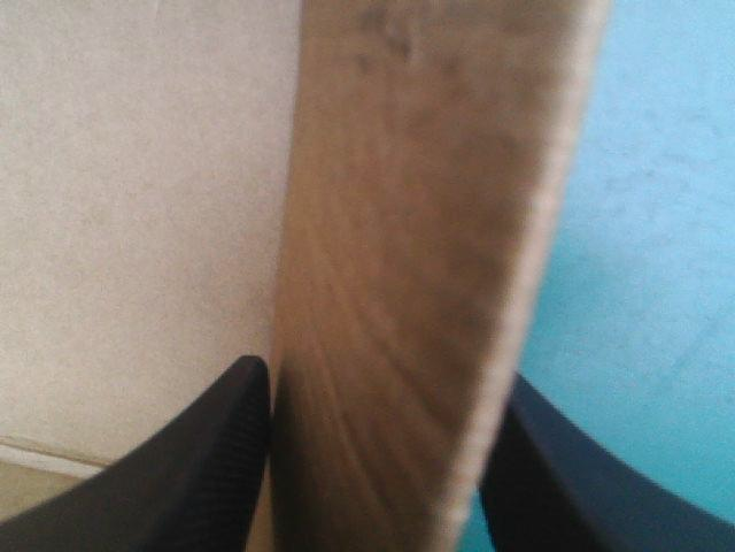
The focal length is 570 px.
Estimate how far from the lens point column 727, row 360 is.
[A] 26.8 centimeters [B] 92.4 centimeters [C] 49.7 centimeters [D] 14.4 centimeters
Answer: [D] 14.4 centimeters
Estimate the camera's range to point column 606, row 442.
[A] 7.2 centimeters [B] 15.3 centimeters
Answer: [B] 15.3 centimeters
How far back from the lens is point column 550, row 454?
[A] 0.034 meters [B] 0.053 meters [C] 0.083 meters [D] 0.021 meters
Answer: [C] 0.083 meters
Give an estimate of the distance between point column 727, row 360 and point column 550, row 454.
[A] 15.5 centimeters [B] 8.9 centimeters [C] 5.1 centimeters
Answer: [B] 8.9 centimeters
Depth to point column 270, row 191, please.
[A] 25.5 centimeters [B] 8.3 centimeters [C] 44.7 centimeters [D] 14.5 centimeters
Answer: [D] 14.5 centimeters
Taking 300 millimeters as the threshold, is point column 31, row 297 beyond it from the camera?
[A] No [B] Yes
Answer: [A] No
